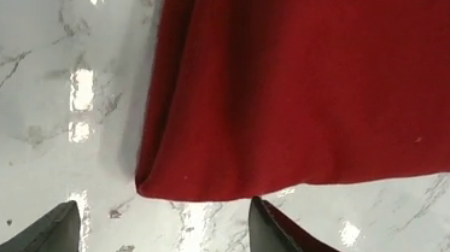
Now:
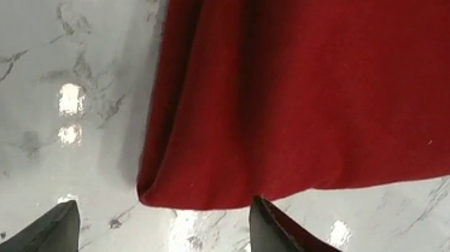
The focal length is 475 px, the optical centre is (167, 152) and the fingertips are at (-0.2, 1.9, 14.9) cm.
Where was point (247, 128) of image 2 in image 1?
[238, 124]
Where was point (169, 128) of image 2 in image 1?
[164, 123]
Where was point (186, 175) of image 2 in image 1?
[180, 168]
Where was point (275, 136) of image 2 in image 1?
[264, 132]
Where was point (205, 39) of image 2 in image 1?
[196, 40]
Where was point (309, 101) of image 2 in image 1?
[296, 100]
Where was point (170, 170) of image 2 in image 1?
[165, 164]
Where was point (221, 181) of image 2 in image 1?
[214, 174]
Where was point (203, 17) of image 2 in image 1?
[194, 20]
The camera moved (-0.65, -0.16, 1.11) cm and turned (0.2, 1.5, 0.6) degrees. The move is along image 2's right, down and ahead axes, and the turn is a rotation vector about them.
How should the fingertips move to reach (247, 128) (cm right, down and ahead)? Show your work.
Match in image 1: (238, 124)
Lens distortion: small
Corrected for the turn = (238, 124) rotated by (-0.2, -1.5, -0.6) degrees = (225, 125)
Parallax in x = 225 - 247 = -22 px
Pixels from centre = 225 - 167 = 58 px
Depth = (focal length * move right - pixels from centre * move ahead) / parallax = (475 * (-0.65) - 58 * 1.11) / (-22) = (-308.75 - 64.38) / (-22) = -373.13 / (-22) = 17.0 cm
Right of the camera = (x - centre x) * depth / focal length = (247 - 167) * 17.0 / 475 = 2.9 cm
Down from the camera = (y - centre y) * depth / focal length = (128 - 152) * 17.0 / 475 = -0.9 cm
From the fingertips = (right, down, depth) - fingertips = (2.9, -0.9, 17.0) - (-0.2, 1.9, 14.9) = (3.1, -2.8, 2.1) cm
If I closed now, would that point be between the fingertips? no
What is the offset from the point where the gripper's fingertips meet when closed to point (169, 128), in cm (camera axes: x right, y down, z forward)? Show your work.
Match in image 1: (164, 123)
Lens distortion: small
Corrected for the turn = (164, 123) rotated by (-0.2, -1.5, -0.6) degrees = (151, 125)
Parallax in x = 151 - 169 = -18 px
Pixels from centre = 151 - 167 = -16 px
Depth = (focal length * move right - pixels from centre * move ahead) / parallax = (475 * (-0.65) - (-16) * 1.11) / (-18) = (-308.75 - (-17.76)) / (-18) = -290.99 / (-18) = 16.2 cm
Right of the camera = (x - centre x) * depth / focal length = (169 - 167) * 16.2 / 475 = 0.1 cm
Down from the camera = (y - centre y) * depth / focal length = (128 - 152) * 16.2 / 475 = -0.8 cm
From the fingertips = (right, down, depth) - fingertips = (0.1, -0.8, 16.2) - (-0.2, 1.9, 14.9) = (0.3, -2.7, 1.3) cm
If I closed now, would that point be between the fingertips? no
